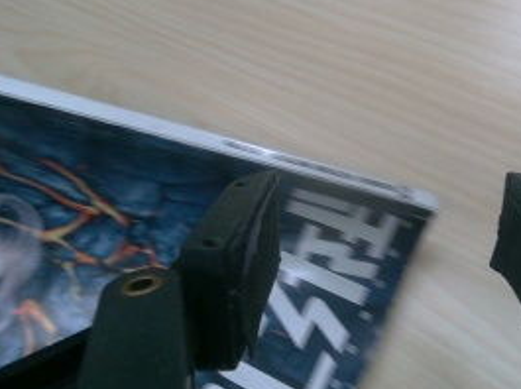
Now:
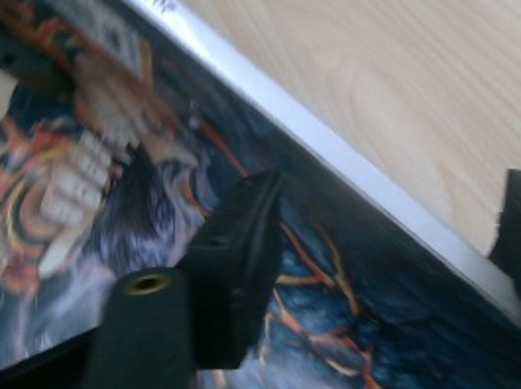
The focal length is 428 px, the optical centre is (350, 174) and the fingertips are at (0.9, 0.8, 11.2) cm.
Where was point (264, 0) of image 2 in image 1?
[21, 58]
